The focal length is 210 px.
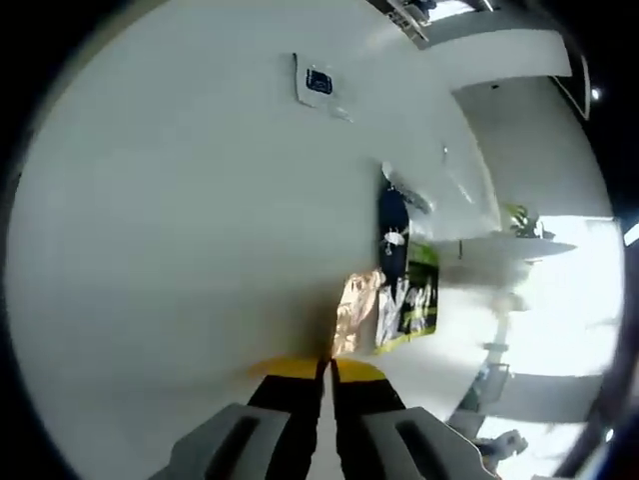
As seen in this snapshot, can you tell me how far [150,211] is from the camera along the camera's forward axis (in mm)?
75
